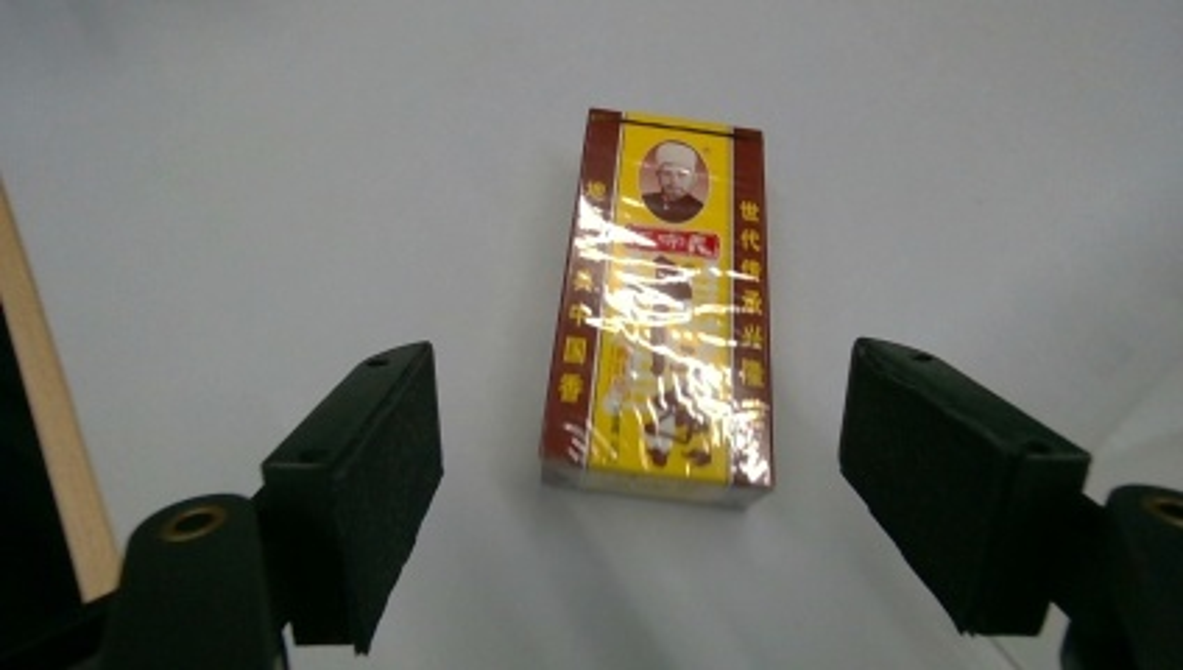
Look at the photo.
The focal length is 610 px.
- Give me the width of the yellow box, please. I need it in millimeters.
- 58 mm
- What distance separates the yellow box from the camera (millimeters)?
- 167 mm
